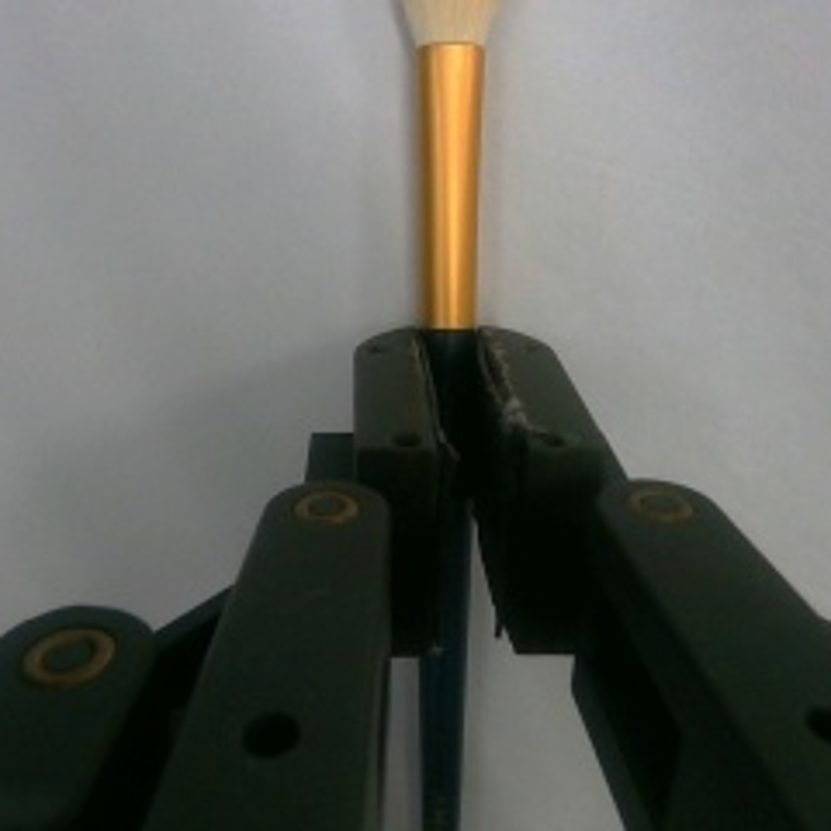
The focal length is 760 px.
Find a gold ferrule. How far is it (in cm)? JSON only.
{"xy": [448, 60], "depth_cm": 9.4}
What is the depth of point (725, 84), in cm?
9.7
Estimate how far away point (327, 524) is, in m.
0.070
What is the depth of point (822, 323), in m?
0.105
